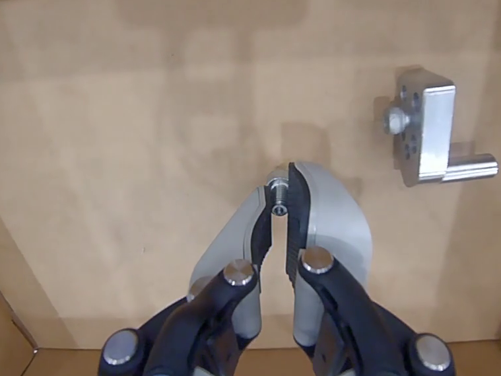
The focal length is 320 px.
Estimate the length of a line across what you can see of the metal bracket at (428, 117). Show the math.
Physical size ≈ 4.6 cm
Edge pixels: (409, 69), (454, 181)
Apparent size = sqrt((454 - 409)^2 + (181 - 69)^2) = 121 px
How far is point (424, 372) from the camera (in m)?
0.065
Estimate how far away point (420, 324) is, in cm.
18.2
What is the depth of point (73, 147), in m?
0.132
